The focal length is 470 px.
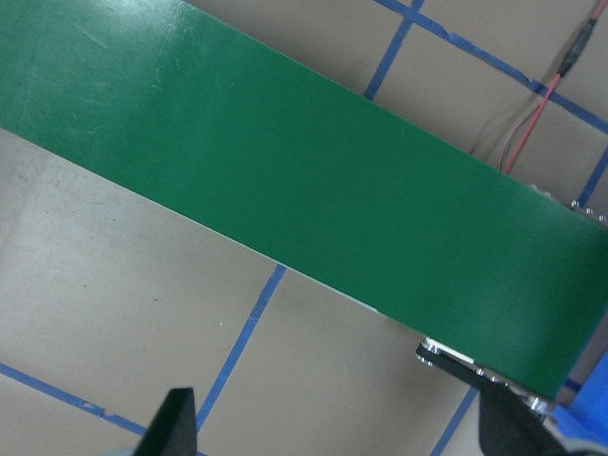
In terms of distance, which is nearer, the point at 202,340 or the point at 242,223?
the point at 242,223

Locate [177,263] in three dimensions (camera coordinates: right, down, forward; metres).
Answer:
(-0.122, 0.034, 0.449)

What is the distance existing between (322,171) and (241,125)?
0.239ft

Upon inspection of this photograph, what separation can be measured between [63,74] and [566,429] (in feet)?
1.832

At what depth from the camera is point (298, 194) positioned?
37.5cm

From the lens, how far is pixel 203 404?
47.1cm

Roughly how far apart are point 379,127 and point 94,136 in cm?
22.2

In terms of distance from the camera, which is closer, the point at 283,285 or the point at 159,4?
the point at 159,4

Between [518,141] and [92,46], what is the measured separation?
0.383m

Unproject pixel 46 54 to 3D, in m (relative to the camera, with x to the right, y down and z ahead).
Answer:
(-0.195, -0.132, 0.351)

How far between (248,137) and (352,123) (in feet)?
0.270

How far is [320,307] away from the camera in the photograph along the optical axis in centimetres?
46.4

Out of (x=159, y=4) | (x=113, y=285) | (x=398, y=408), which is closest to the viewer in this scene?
(x=159, y=4)

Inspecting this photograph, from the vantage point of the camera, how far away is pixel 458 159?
0.376 meters

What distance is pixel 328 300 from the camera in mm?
463

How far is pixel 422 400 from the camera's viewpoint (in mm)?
484

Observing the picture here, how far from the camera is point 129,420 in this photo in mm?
468

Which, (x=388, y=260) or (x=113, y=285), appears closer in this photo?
(x=388, y=260)

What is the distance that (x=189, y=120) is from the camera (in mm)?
364

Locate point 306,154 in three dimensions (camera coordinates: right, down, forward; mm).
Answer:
(2, -59, 371)

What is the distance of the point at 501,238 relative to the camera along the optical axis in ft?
1.280

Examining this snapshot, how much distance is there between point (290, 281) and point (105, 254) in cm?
17.9

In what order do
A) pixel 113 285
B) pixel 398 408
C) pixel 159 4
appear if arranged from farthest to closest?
pixel 398 408 → pixel 113 285 → pixel 159 4
